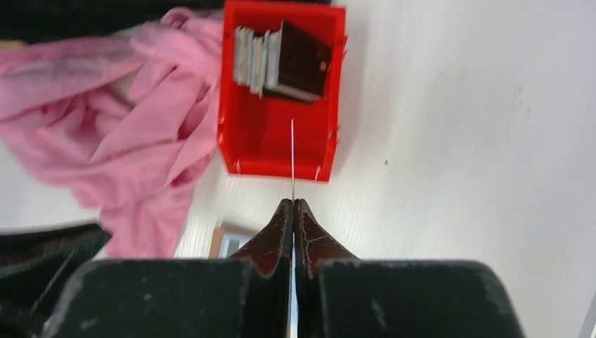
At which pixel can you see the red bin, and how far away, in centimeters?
[281, 140], 37.7 centimeters

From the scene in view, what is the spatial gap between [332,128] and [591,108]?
0.324m

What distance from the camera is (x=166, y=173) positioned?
35.6 centimetres

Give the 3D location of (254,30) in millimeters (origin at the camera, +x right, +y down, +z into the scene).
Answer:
(-43, -141, 306)

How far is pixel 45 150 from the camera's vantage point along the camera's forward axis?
366 millimetres

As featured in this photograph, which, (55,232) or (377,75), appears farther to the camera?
(377,75)

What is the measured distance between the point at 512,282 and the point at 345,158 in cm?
26.6

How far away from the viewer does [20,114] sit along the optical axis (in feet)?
1.040

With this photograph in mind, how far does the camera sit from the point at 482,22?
358 mm

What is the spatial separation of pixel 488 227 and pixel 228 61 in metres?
0.366

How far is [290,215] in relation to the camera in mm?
117

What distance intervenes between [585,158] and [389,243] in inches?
10.15

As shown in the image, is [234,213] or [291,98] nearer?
[291,98]

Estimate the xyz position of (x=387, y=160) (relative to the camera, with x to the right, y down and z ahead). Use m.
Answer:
(0.113, -0.012, 0.378)

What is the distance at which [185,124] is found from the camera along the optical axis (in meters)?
0.349

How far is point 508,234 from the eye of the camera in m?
0.379

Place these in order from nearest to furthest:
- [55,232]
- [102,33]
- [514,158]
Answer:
1. [55,232]
2. [102,33]
3. [514,158]

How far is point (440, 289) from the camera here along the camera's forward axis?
0.104ft
